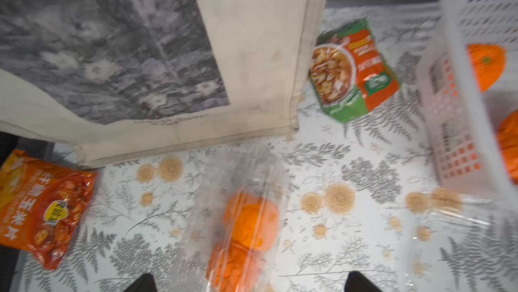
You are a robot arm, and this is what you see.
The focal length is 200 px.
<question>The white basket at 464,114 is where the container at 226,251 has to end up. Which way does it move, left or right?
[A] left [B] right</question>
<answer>B</answer>
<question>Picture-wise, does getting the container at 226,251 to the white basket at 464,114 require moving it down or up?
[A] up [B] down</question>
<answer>A</answer>
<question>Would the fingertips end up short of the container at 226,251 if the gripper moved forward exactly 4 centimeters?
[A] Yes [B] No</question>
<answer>A</answer>
